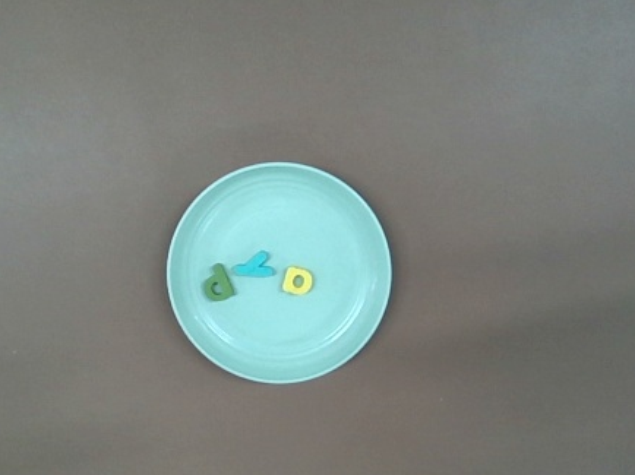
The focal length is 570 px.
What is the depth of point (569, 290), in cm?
52.5
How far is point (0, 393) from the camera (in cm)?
55.8
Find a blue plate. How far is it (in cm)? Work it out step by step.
Location: (278, 265)
Edges: (167, 272), (391, 272)
Span in pixels = 391 − 167 = 224 px
Real span ≈ 19.8 cm
Depth = focal length × real span / span in pixels = 570 × 19.8 / 224 = 50.4 cm
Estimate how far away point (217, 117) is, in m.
0.497
